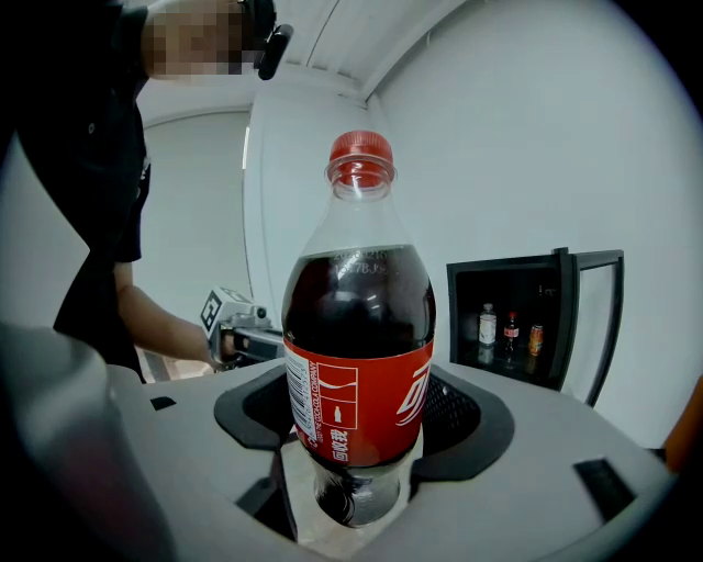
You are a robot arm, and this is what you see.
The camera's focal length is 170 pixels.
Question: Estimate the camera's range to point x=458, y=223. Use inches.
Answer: approx. 33.1 in

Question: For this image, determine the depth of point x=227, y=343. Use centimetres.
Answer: approx. 19.2 cm

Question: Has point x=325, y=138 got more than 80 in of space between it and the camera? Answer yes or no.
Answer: no

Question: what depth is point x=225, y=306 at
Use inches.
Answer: approx. 7.9 in

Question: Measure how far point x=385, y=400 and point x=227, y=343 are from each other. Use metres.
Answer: approx. 0.237 m

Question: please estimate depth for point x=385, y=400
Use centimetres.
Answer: approx. 5.5 cm

